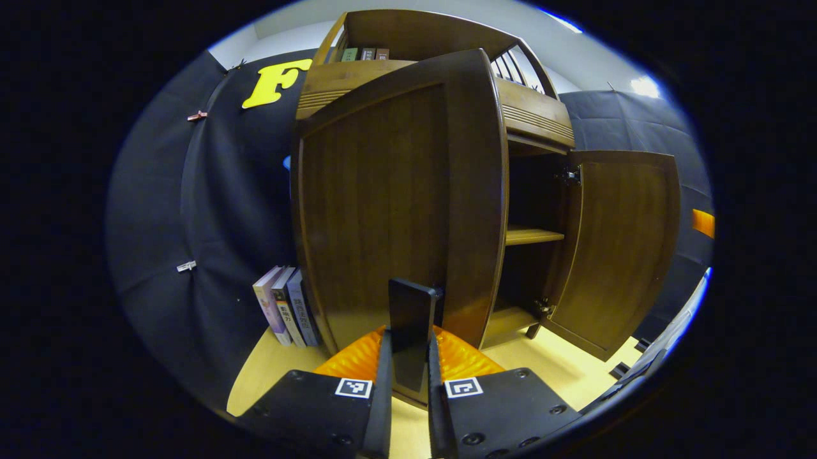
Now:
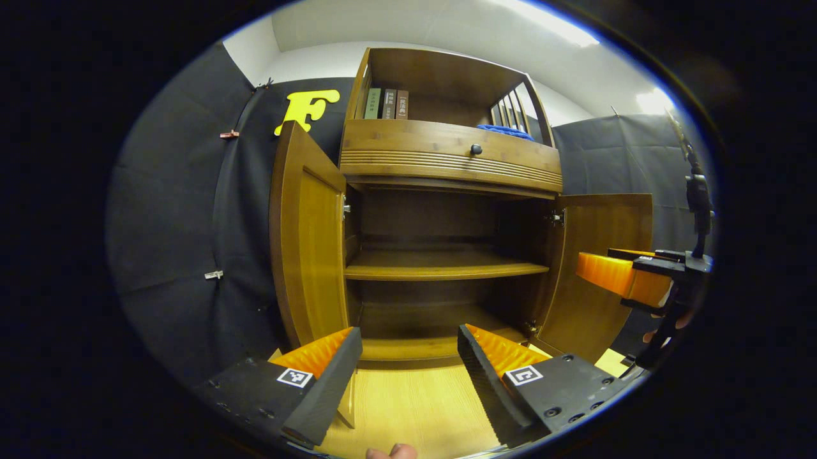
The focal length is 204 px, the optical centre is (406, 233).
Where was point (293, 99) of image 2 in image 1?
[265, 72]
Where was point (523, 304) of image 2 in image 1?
[536, 278]
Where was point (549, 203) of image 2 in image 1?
[561, 158]
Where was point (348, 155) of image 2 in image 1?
[307, 99]
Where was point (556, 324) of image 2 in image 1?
[573, 303]
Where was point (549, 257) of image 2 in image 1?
[563, 223]
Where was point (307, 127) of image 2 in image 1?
[278, 96]
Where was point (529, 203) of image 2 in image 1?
[534, 162]
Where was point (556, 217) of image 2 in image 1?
[570, 174]
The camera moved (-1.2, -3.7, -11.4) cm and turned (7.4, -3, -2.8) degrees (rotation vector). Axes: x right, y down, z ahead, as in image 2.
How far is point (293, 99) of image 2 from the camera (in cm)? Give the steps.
Same point in image 1: (265, 72)
Lens distortion: too large to triangulate
Estimated depth ≈ 68.9 cm
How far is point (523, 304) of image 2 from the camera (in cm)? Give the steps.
Same point in image 1: (536, 278)
Lens distortion: too large to triangulate
Estimated depth ≈ 57.6 cm
